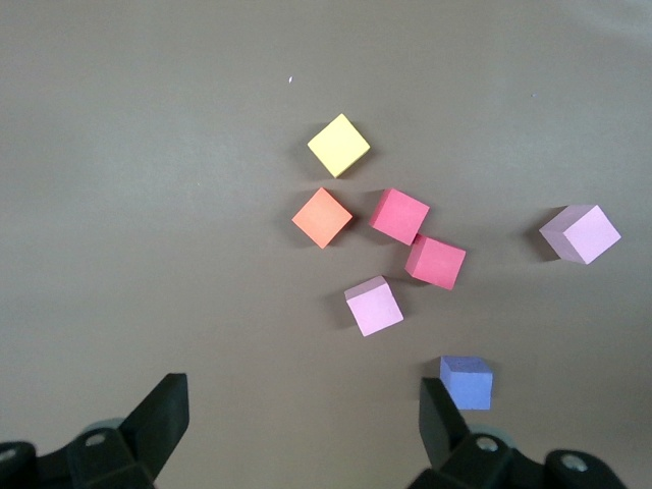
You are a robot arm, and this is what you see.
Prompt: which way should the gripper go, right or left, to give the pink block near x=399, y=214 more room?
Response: Left.

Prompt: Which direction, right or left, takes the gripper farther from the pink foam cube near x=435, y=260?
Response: Left.

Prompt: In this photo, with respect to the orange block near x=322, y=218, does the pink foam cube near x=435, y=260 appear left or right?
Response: Right.

